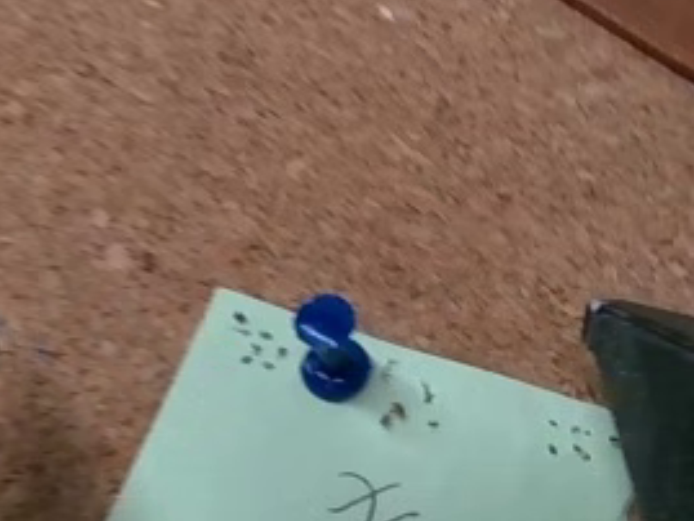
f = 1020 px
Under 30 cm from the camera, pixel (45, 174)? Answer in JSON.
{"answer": true}
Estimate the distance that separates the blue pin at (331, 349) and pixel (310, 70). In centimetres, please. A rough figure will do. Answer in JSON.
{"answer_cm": 5}
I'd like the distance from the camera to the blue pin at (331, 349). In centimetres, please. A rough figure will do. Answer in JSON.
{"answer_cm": 11}
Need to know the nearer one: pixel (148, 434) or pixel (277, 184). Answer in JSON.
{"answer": "pixel (148, 434)"}
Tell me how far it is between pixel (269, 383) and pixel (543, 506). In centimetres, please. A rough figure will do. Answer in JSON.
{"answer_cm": 3}
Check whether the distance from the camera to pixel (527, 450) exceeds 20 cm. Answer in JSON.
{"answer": false}
